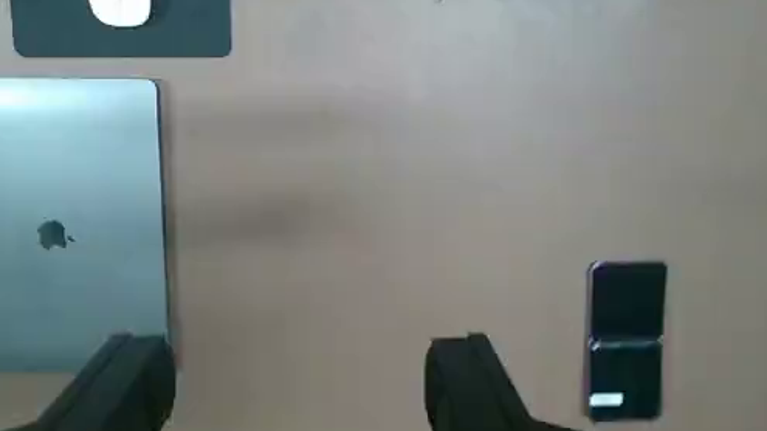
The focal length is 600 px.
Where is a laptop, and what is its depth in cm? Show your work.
Position in the image: (53, 169)
Endpoints: (47, 79), (62, 370)
Apparent size = √((62 - 47)² + (370 - 79)²) = 291 px
Actual size ≈ 29.8 cm
Depth = focal length × actual size / apparent size = 600 × 29.8 / 291 = 61.4 cm
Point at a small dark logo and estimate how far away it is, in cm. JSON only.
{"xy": [53, 236], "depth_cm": 59.0}
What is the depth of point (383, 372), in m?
0.603
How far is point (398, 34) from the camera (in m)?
0.548
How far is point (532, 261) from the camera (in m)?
0.578
